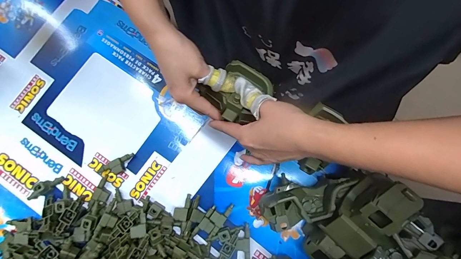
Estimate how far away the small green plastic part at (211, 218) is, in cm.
45.1
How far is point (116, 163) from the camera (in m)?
0.46
